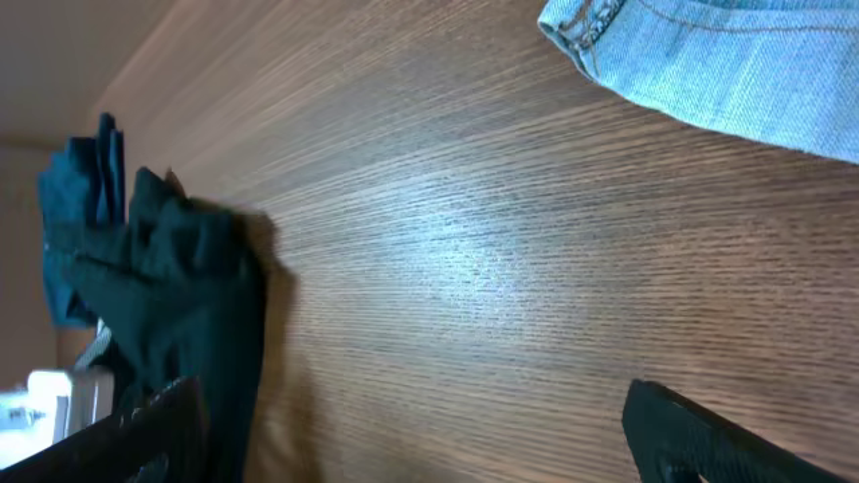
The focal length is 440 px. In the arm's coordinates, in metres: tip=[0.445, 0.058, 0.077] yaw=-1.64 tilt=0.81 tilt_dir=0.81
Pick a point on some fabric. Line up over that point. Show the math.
Fabric: at (741, 65)
Spot straight below the gripper: (572, 342)
Gap right in the picture ≈ 0.054 m
Gap up in the picture ≈ 0.086 m
Picture right, in the arm's axes = (cos(yaw), sin(yaw)) = (cos(-1.64), sin(-1.64)) = (-0.069, -0.998)
Picture up, in the arm's axes = (-sin(yaw), cos(yaw)) = (0.998, -0.069)
Move = gap right × picture right + gap up × picture up = 0.054 × (-0.069, -0.998) + 0.086 × (0.998, -0.069) = (0.082, -0.060) m
New position = tip + move = (0.445, 0.058) + (0.082, -0.060) = (0.527, -0.002) m
Distance to move = √(0.082² + (-0.060)²) = 0.102 m
Already lined up (within 0.02 m)? 0.102 ≥ 0.02, so no
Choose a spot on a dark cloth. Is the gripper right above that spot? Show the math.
Dark cloth: at (197, 294)
Spot straight below the gripper: (572, 342)
Gap right in the picture ≈ -0.250 m
Gap up in the picture ≈ 0.007 m
Picture right, in the arm's axes = (cos(yaw), sin(yaw)) = (cos(-1.64), sin(-1.64)) = (-0.069, -0.998)
Picture up, in the arm's axes = (-sin(yaw), cos(yaw)) = (0.998, -0.069)
Move = gap right × picture right + gap up × picture up = -0.250 × (-0.069, -0.998) + 0.007 × (0.998, -0.069) = (0.024, 0.249) m
New position = tip + move = (0.445, 0.058) + (0.024, 0.249) = (0.469, 0.307) m
Distance to move = √(0.024² + 0.249²) = 0.250 m
Lined up (within 0.02 m)? 0.250 ≥ 0.02, so no
